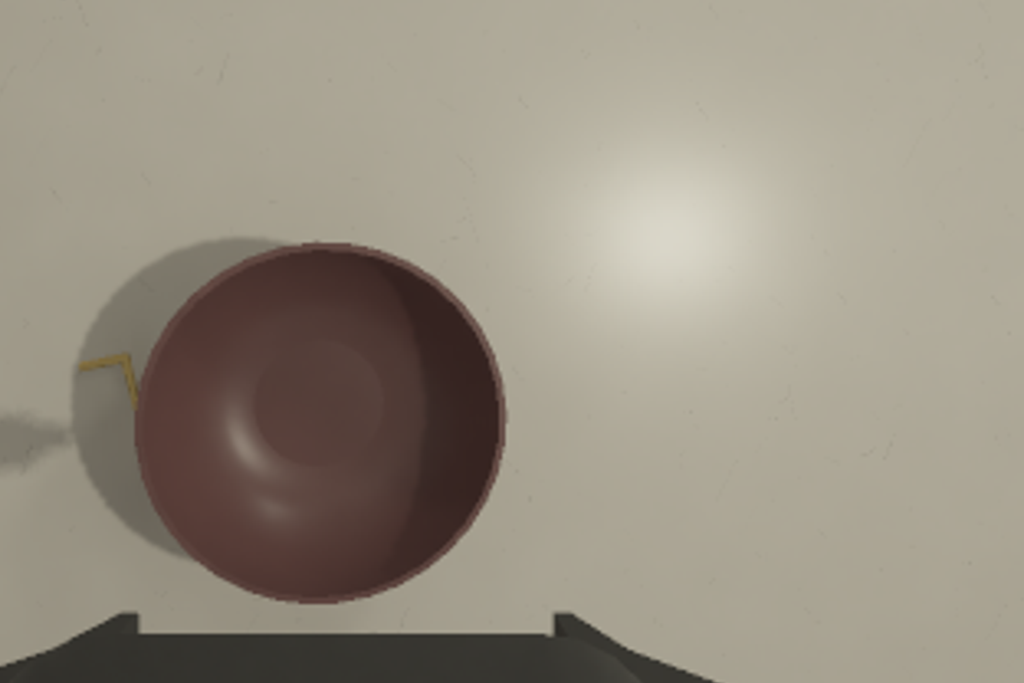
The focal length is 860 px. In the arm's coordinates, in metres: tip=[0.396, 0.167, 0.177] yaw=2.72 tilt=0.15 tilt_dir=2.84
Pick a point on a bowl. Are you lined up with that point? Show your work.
Bowl: pixel (320, 421)
Where the gripper would land: (303, 411)
Offset right in the image ≈ 0.007 m
Offset up in the image ≈ -0.004 m
Image right, in the arm's axes = (cos(yaw), sin(yaw)) = (cos(2.72), sin(2.72)) = (-0.912, 0.409)
Image up, in the arm's axes = (-sin(yaw), cos(yaw)) = (-0.409, -0.912)
Move = offset right * image right + offset up * image up = 0.007 * (-0.912, 0.409) + (-0.004) * (-0.409, -0.912) = (-0.005, 0.007) m
New position = tip + move = (0.396, 0.167) + (-0.005, 0.007) = (0.391, 0.174) m
Length of the move = sqrt((-0.005)^2 + 0.007^2) = 0.009 m
Lined up (within 0.02 m)? 0.009 < 0.02, so yes
